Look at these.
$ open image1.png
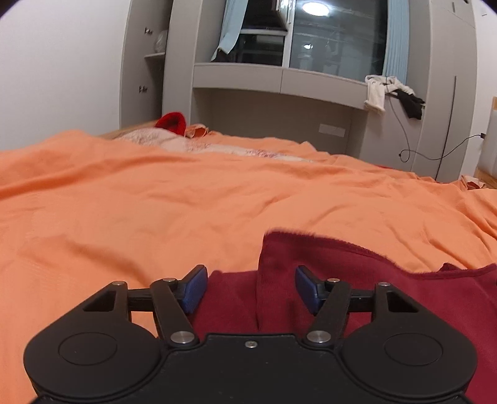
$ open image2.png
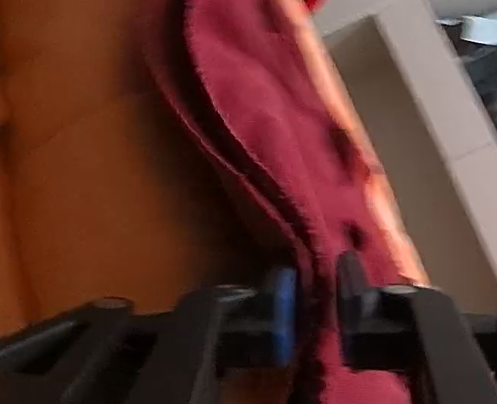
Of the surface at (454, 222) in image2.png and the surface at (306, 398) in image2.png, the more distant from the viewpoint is the surface at (454, 222) in image2.png.
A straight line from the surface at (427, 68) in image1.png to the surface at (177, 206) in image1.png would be 208.2 cm long.
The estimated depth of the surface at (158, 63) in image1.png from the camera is 174.5 cm.
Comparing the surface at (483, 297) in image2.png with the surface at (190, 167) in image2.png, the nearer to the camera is the surface at (190, 167) in image2.png.
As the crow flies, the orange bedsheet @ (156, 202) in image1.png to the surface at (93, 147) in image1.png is 30.9 cm.
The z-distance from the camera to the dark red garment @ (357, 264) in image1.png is 19.2 cm.
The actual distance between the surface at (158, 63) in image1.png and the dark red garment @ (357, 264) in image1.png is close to 238.1 cm.
